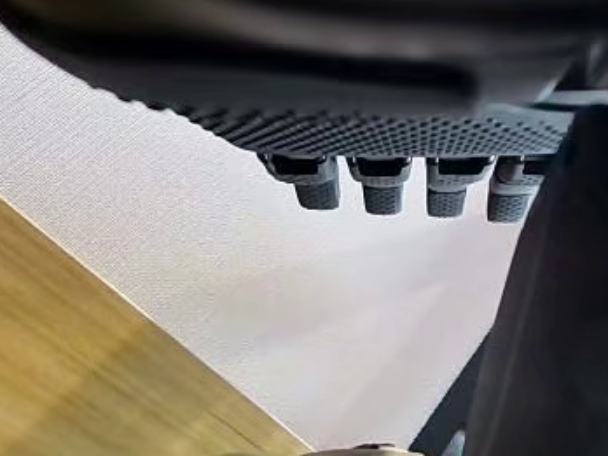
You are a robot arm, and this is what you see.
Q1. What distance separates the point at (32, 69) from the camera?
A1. approx. 14.9 cm

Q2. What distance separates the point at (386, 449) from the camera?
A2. approx. 10.8 cm

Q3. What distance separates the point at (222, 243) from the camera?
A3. approx. 17.4 cm

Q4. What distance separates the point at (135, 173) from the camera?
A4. approx. 16.1 cm

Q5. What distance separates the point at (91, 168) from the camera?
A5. approx. 15.6 cm

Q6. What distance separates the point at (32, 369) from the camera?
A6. approx. 15.3 cm

